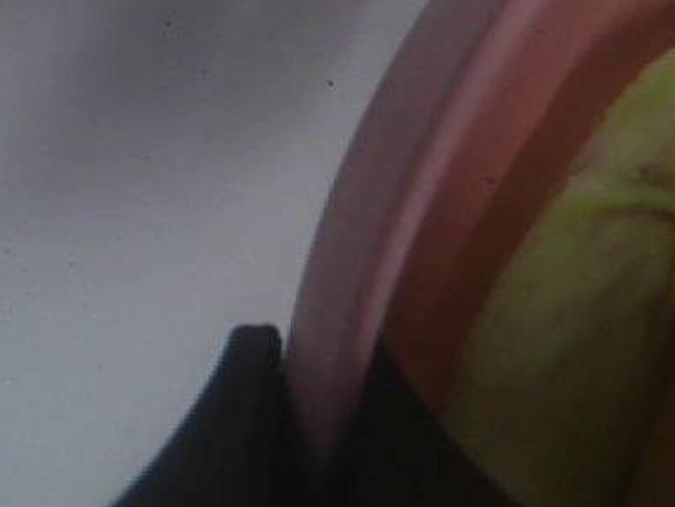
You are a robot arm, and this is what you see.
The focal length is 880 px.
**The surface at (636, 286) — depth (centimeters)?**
11.6 centimeters

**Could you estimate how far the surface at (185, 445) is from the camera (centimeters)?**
8.7 centimeters

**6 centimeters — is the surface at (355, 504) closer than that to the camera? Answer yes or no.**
no

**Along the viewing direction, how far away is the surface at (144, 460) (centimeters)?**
25.3 centimeters

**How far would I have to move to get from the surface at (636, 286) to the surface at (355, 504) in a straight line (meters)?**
0.052 meters

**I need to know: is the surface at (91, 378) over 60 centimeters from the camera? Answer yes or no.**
no

